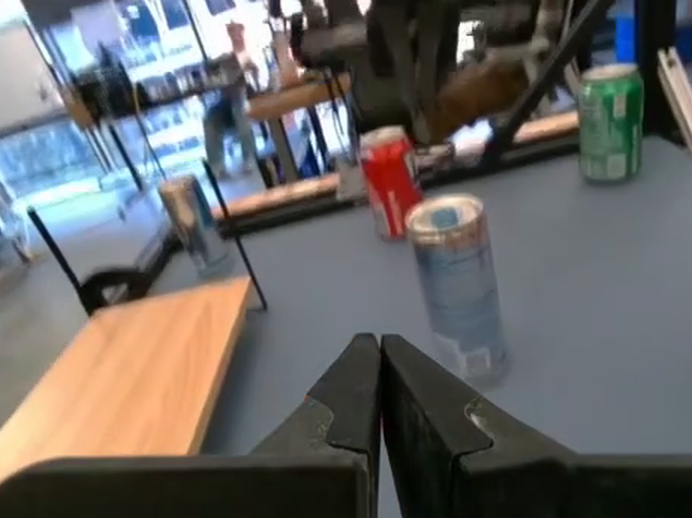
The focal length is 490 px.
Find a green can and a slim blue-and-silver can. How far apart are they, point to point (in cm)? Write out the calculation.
Green can: at (613, 84), depth ≈ 52.3 cm
Slim blue-and-silver can: at (445, 222), depth ≈ 31.6 cm
Gap in the image plane ≈ 29.0 cm
Depth gap = 52.3 - 31.6 = 20.7 cm
Straight-line distance = √(gap in the image plane² + depth gap²) = √(29.0² + 20.7²) = 35.6 cm
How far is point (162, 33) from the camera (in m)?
3.41
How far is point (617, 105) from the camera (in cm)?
52.8
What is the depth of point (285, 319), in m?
0.53
